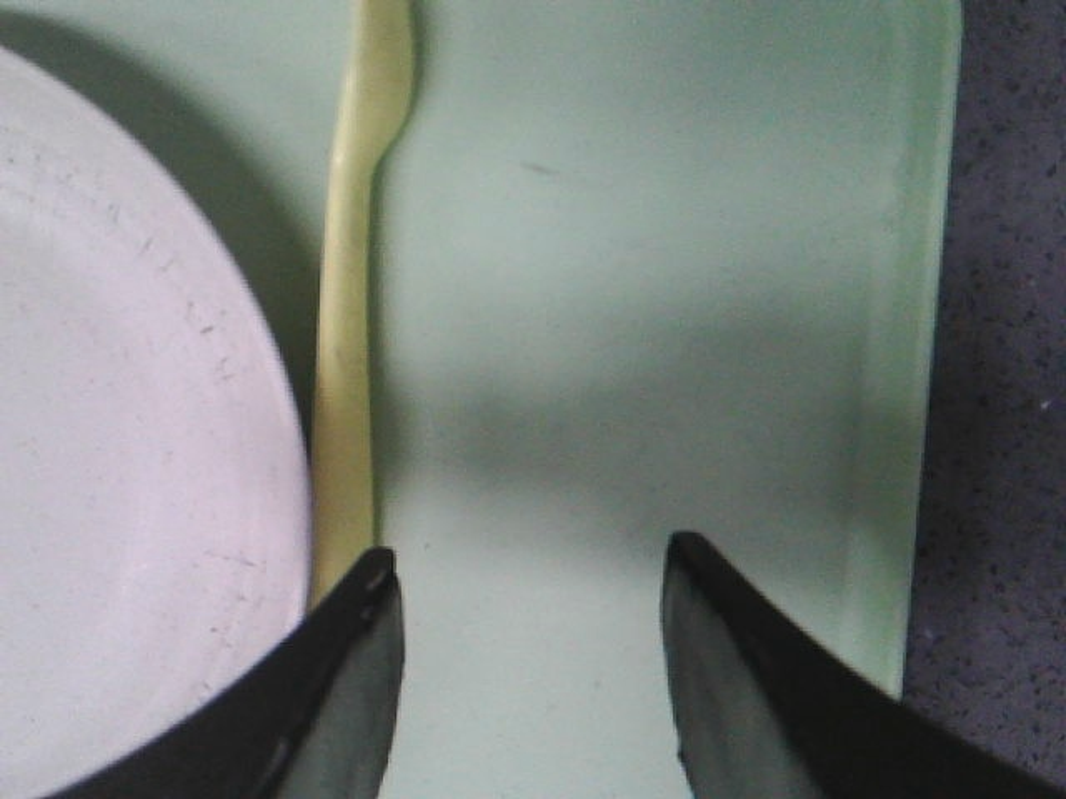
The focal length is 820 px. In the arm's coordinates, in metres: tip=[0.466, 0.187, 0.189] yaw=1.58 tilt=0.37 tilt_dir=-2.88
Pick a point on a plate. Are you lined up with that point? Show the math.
Plate: at (154, 486)
Where the gripper would land: (574, 521)
Error right in the image: about -0.090 m
Error up in the image: about 0.010 m
Image right, in the arm's axes = (cos(yaw), sin(yaw)) = (cos(1.58), sin(1.58)) = (-0.009, 1.000)
Image up, in the arm's axes = (-sin(yaw), cos(yaw)) = (-1.000, -0.009)
Move = error right * image right + error up * image up = -0.090 * (-0.009, 1.000) + 0.010 * (-1.000, -0.009) = (-0.009, -0.090) m
Goal = tip + move = (0.466, 0.187) + (-0.009, -0.090) = (0.457, 0.097) m
Distance to move = sqrt((-0.009)^2 + (-0.090)^2) = 0.090 m
Lined up (within 0.02 m)? 0.090 >= 0.02, so no
